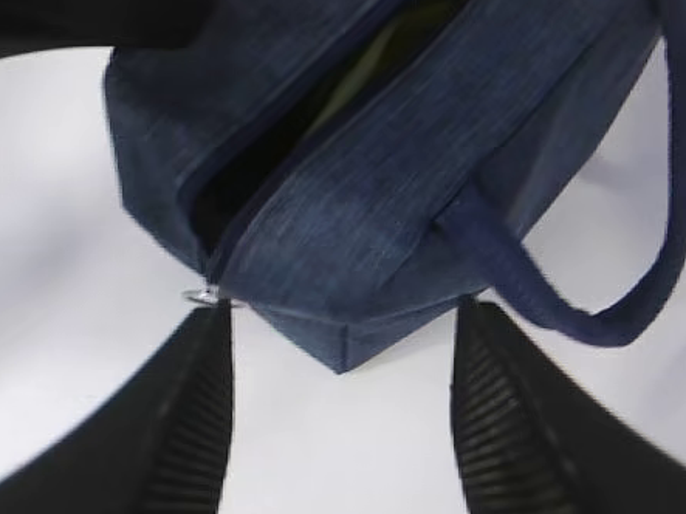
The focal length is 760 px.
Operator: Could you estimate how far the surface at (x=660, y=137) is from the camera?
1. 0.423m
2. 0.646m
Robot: 1
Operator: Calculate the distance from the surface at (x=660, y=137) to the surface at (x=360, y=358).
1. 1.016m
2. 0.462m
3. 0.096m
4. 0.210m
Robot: 4
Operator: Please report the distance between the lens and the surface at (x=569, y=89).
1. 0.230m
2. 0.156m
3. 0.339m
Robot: 1
